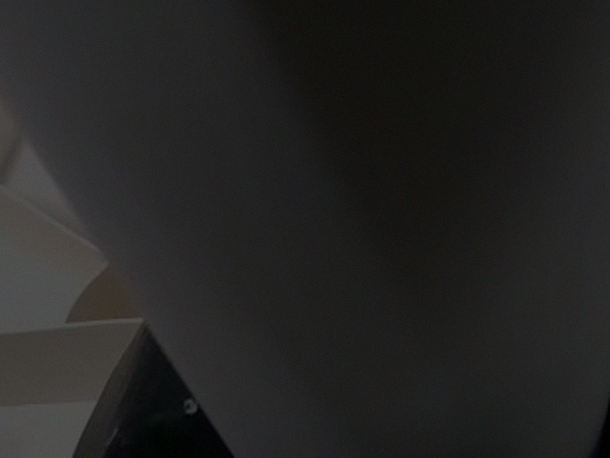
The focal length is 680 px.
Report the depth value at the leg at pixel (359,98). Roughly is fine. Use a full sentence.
The camera depth at the leg at pixel (359,98) is 49 mm.
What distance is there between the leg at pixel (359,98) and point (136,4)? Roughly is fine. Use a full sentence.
The vector from the leg at pixel (359,98) to point (136,4) has a length of 17 mm.
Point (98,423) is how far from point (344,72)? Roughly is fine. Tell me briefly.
From point (344,72) to point (98,423) it is 41 mm.
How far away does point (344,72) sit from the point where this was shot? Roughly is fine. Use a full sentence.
From where the picture was taken, point (344,72) is about 48 mm away.
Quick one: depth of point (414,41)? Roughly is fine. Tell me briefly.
In camera coordinates, point (414,41) has a depth of 47 mm.
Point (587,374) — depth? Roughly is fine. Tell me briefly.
The z-distance from the camera to point (587,374) is 60 mm.
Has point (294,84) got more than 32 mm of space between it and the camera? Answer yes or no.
yes
